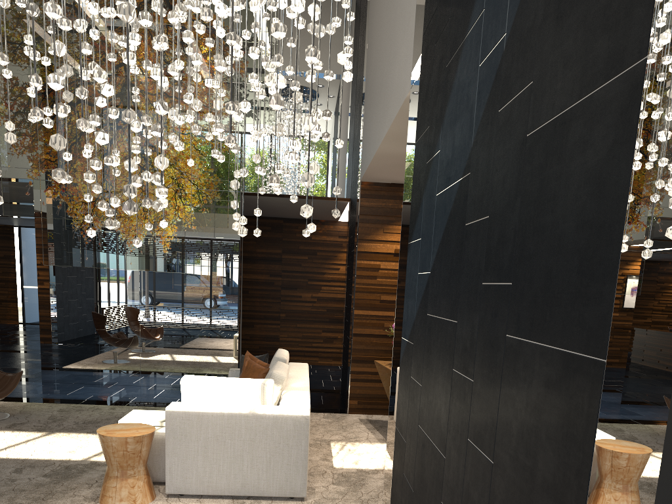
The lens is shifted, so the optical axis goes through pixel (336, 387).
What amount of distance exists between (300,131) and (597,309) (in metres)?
7.47

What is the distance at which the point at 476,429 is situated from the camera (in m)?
1.93

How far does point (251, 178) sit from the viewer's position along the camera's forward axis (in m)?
7.84

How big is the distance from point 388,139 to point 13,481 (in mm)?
4016

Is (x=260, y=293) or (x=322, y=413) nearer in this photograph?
(x=322, y=413)

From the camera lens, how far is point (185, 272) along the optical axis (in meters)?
8.01

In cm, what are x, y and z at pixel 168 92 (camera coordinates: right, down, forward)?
(-199, -352, 674)

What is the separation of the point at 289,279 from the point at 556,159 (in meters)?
9.82

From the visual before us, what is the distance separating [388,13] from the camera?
4628 mm

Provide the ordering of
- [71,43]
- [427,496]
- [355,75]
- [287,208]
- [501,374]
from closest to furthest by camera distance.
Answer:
[501,374], [427,496], [71,43], [355,75], [287,208]

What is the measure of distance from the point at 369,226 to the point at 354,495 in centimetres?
361

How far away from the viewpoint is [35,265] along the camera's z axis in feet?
54.4

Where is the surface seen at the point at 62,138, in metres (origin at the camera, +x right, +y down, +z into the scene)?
(-0.81, -0.73, 1.66)

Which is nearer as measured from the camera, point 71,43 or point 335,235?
point 71,43

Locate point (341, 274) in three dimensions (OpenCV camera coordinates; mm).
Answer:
(109, -2207, 11023)

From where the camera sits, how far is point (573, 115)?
1302 mm

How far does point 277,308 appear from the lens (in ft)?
36.3

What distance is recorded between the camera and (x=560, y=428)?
1311 millimetres

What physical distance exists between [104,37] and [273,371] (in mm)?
4846

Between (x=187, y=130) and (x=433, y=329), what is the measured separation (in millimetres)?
5548

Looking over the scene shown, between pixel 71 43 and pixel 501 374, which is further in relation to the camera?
pixel 71 43

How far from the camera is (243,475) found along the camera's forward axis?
13.5 feet

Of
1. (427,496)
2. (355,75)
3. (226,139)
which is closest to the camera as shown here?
(226,139)
